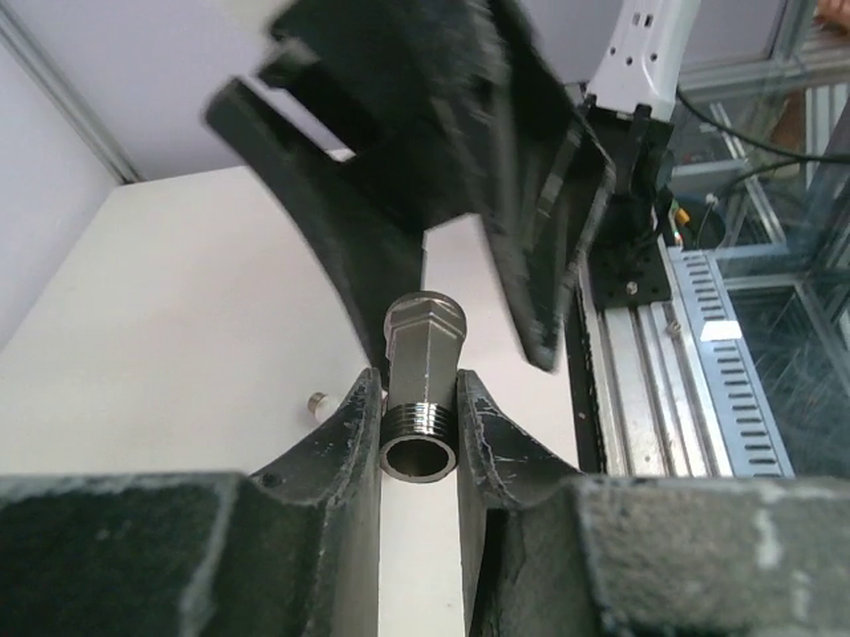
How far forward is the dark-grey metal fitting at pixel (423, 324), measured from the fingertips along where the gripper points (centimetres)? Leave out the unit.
1.4
